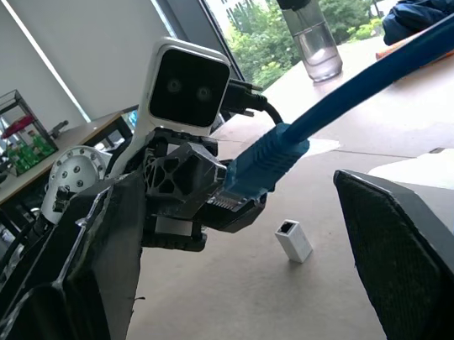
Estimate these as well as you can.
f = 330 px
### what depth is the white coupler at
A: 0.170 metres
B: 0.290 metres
B

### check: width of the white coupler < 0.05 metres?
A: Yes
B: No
A

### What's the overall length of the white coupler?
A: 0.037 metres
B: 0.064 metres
A

